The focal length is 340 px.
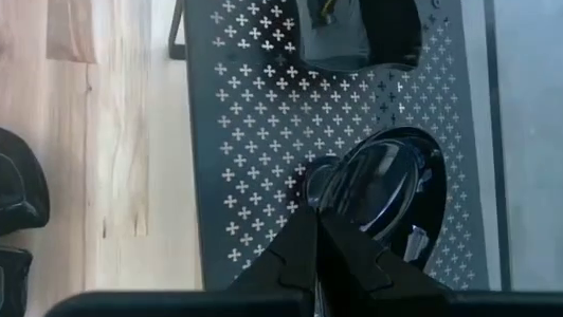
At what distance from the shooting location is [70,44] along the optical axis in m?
0.315

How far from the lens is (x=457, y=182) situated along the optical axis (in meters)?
0.274

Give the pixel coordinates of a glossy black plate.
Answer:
(383, 186)

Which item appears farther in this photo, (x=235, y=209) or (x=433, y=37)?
(x=433, y=37)

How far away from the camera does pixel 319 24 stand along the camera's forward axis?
0.715 ft

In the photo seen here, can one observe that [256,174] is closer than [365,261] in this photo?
No

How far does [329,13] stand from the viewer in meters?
0.221

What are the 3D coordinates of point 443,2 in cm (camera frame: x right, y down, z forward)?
(13.3, -12.8, 28.0)

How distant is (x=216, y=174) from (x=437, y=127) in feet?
0.584

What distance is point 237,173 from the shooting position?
0.684 feet

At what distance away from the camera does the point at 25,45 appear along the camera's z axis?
0.302 metres

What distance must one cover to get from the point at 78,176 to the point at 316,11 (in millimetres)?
251

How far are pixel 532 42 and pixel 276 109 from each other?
6.972 ft

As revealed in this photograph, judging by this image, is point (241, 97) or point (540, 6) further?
point (540, 6)

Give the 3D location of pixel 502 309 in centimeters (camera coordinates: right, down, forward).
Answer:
(2.3, 1.6, 3.5)

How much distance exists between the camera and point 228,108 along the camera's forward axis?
0.686 feet

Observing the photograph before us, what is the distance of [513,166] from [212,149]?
190.6cm

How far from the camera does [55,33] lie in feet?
1.022

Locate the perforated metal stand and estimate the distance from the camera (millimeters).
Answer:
[251, 128], 214 millimeters
